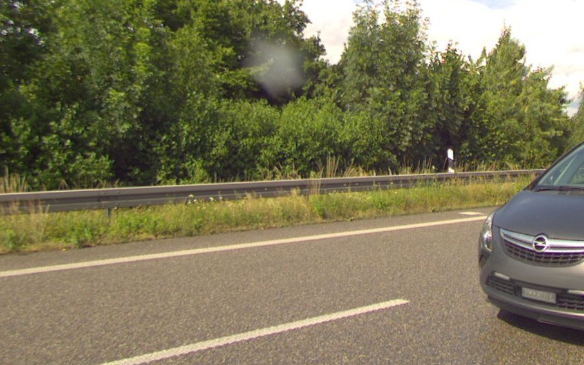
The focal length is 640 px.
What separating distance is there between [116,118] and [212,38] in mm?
7768

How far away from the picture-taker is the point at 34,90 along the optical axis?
1376cm

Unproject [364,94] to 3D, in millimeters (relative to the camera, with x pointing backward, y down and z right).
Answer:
(-19915, -2648, 2298)

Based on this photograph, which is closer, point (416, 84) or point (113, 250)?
point (113, 250)

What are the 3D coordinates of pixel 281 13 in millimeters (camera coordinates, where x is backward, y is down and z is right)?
(-25459, -6559, -379)

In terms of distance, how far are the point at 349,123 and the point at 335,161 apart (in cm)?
125

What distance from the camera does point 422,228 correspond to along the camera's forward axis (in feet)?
35.0

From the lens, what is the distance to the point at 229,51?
63.3 ft

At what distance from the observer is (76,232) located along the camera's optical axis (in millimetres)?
9512

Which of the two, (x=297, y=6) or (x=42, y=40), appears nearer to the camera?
(x=42, y=40)

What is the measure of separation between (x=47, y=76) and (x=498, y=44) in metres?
20.4

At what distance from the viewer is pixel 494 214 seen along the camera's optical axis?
5488 mm

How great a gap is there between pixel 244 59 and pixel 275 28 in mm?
2164

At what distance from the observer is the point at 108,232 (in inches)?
402

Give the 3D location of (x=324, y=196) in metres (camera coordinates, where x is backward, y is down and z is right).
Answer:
(-12.92, 0.26, 0.68)

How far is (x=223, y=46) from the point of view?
827 inches

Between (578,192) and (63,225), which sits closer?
(578,192)

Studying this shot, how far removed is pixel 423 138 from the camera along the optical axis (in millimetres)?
18014

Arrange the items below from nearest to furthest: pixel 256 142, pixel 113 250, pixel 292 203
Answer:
pixel 113 250 → pixel 292 203 → pixel 256 142

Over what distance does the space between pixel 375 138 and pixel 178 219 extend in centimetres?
786

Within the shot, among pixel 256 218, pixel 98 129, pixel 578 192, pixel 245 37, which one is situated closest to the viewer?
pixel 578 192

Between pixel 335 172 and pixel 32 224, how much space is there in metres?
8.29

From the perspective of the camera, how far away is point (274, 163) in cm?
1589
